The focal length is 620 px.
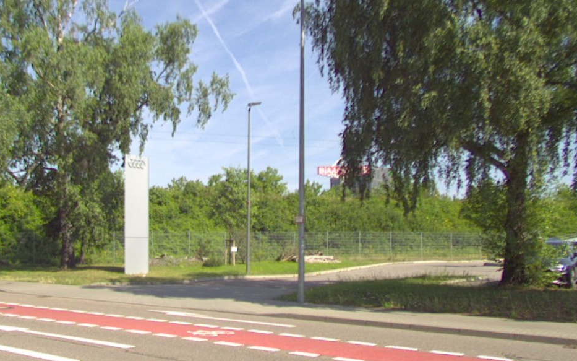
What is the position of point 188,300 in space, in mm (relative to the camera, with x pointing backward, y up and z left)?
(-18856, -3603, 3117)

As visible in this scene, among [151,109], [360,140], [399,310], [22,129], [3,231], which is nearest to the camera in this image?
[399,310]

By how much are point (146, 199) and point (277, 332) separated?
1930cm

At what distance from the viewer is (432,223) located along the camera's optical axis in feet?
194

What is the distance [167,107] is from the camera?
1220 inches

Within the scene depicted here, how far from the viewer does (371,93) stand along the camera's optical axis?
678 inches

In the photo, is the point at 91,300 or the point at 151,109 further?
the point at 151,109

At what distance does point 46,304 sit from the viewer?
16.8 metres

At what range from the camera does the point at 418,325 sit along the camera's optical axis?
13.6 m

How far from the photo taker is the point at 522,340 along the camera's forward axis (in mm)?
12569

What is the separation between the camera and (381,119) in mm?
18713

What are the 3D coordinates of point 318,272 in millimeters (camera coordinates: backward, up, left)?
(-33630, -4782, -1507)

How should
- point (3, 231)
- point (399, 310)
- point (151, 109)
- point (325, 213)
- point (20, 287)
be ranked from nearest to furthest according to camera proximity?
point (399, 310), point (20, 287), point (151, 109), point (3, 231), point (325, 213)

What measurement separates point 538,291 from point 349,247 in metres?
33.7

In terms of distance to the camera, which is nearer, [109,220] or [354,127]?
[354,127]

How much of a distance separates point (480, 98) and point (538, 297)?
523 centimetres

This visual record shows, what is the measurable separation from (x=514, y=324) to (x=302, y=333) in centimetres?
466

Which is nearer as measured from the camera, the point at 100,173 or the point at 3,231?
the point at 100,173

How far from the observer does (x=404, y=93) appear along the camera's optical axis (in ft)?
52.0

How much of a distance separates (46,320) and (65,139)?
19.5 metres

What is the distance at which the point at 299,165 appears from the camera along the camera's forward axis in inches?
712

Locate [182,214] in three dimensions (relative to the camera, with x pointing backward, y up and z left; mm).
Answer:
(-50077, -2664, 8689)

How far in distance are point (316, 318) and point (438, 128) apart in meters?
6.06
